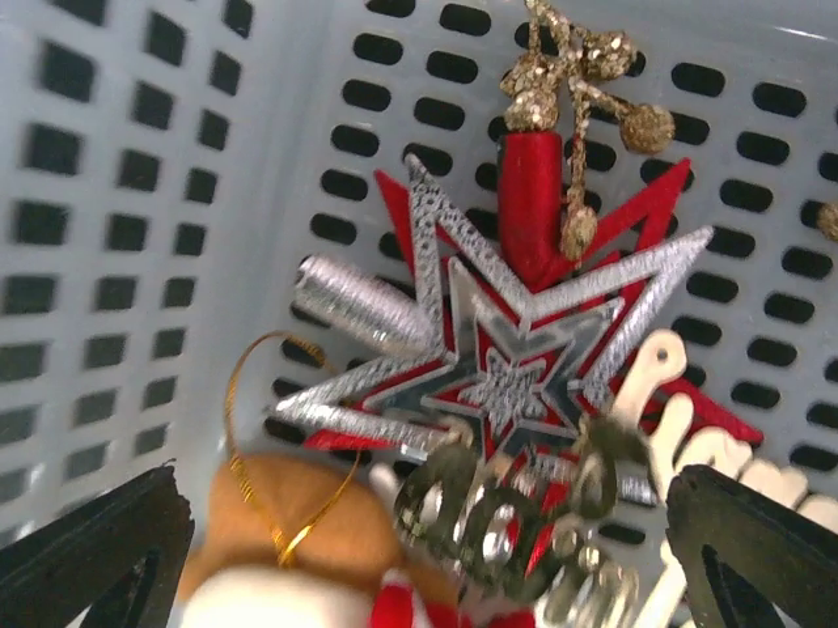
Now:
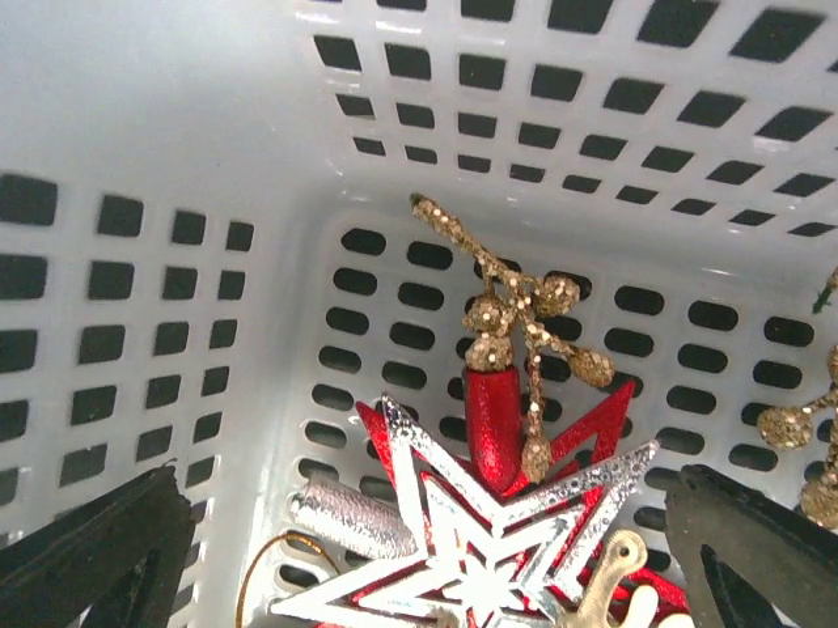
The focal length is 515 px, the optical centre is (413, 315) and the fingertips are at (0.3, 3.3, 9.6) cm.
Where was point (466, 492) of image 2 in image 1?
[494, 277]
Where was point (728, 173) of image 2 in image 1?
out of view
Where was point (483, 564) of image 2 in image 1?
[507, 365]
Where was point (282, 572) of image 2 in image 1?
[277, 387]
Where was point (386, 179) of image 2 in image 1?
out of view
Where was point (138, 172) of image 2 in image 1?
out of view
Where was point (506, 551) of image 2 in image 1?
[532, 350]
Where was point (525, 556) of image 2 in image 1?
[553, 357]
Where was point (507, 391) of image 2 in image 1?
[548, 160]
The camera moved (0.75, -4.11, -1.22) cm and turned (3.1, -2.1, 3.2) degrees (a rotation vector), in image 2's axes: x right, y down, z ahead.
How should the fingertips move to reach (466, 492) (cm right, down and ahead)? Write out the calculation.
Match in image 1: (494, 277)
Lens distortion: small
Corrected for the turn = (494, 277) rotated by (-3.1, 2.1, -3.2) degrees = (512, 300)
Parallax in y = 300 - 492 = -192 px
Pixels from centre = 300 - 315 = -15 px
Depth = (focal length * move down - pixels from centre * move ahead) / parallax = (515 * (-4.11) - (-15) * (-1.22)) / (-192) = (-2116.65 - 18.3) / (-192) = -2134.95 / (-192) = 11.1 cm
Right of the camera = (x - centre x) * depth / focal length = (466 - 413) * 11.1 / 515 = 1.1 cm
Down from the camera = (y - centre y) * depth / focal length = (492 - 315) * 11.1 / 515 = 3.8 cm
From the fingertips = (right, down, depth) - fingertips = (1.1, 3.8, 11.1) - (0.3, 3.3, 9.6) = (0.8, 0.5, 1.5) cm
Between the fingers? maybe
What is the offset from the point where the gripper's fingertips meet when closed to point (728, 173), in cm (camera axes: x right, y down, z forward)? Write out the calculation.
Match in image 1: out of view, so can't triangulate
Estimated depth ~ 8.0 cm
Right of the camera = (x - centre x) * depth / focal length = (728 - 413) * 8.0 / 515 = 4.9 cm
Down from the camera = (y - centre y) * depth / focal length = (173 - 315) * 8.0 / 515 = -2.2 cm
From the fingertips = (right, down, depth) - fingertips = (4.9, -2.2, 8.0) - (0.3, 3.3, 9.6) = (4.6, -5.5, -1.6) cm
Between the fingers? no
